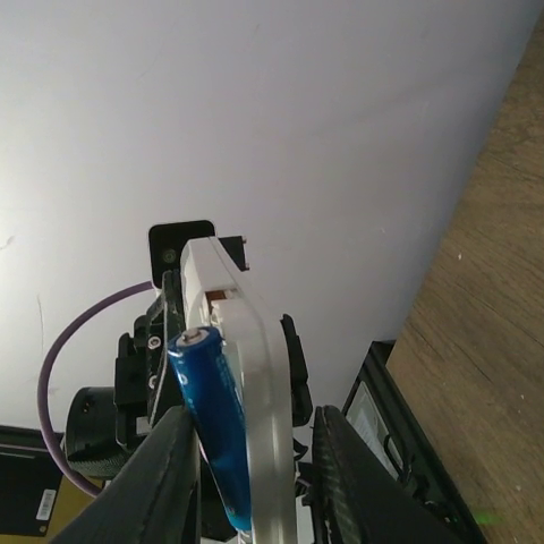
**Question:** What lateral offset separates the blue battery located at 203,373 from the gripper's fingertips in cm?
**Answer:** 1.3 cm to the left

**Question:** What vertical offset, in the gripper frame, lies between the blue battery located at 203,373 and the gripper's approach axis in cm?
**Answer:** 2.0 cm up

